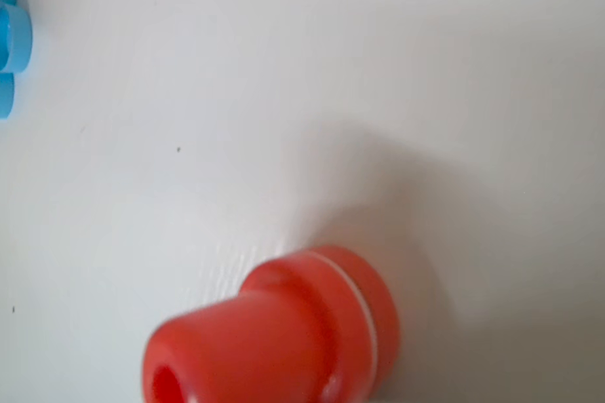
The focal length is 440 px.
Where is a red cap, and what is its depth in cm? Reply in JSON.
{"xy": [284, 354], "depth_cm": 6.2}
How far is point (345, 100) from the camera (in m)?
0.080
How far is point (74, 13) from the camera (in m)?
0.145
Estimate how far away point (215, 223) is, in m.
0.104
